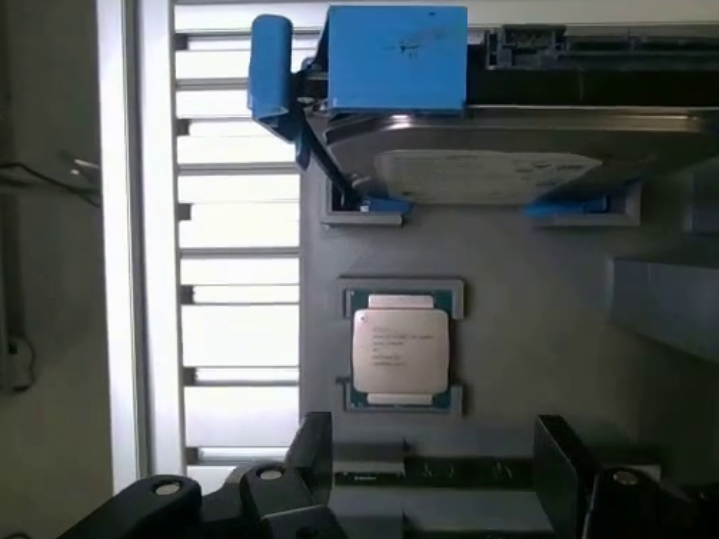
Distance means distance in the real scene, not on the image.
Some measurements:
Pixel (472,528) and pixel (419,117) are 21.5 cm apart.
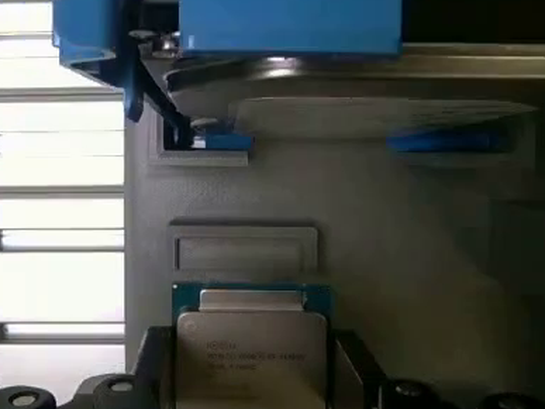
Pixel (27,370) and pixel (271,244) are 11.9 cm apart.
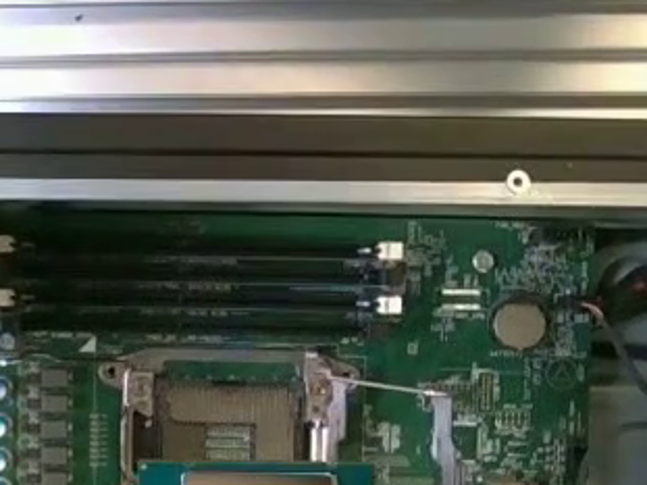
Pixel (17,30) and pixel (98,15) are 3.4 cm apart.
